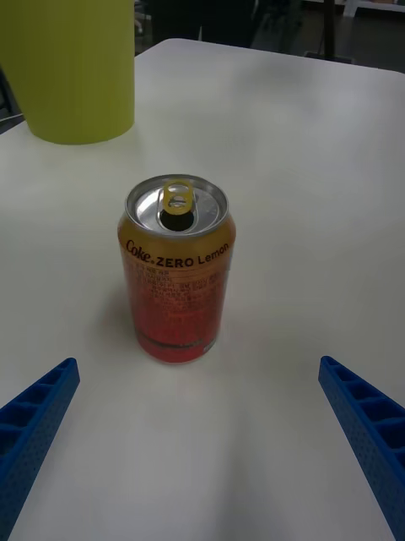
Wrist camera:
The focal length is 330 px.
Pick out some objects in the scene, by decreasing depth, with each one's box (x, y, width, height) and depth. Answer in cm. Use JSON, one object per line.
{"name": "yellow-green bucket", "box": [0, 0, 134, 144], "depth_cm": 39.2}
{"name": "red gold soda can", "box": [118, 175, 117, 188], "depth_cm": 16.0}

